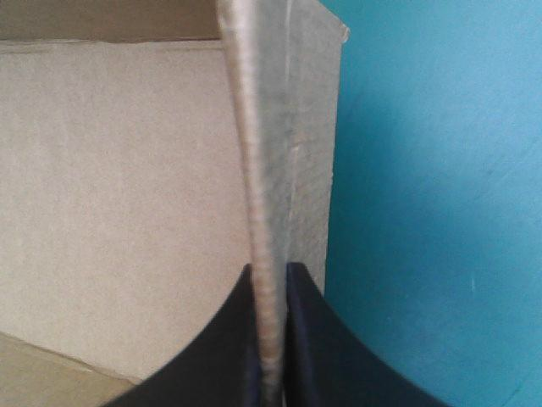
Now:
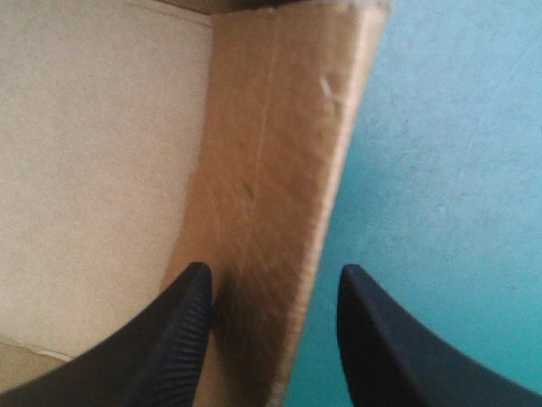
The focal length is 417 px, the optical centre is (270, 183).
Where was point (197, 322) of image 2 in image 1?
on the gripper
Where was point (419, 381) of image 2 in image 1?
on the gripper
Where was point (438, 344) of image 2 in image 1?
on the gripper
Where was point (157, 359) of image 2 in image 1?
on the gripper
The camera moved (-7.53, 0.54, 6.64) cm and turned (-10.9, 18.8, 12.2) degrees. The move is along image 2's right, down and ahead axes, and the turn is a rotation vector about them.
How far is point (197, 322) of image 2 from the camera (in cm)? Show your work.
In image 1: it moves with the camera, so can't triangulate
Estimated depth ≈ 10.1 cm
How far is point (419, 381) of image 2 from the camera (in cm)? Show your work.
In image 1: it moves with the camera, so can't triangulate
Estimated depth ≈ 6.7 cm
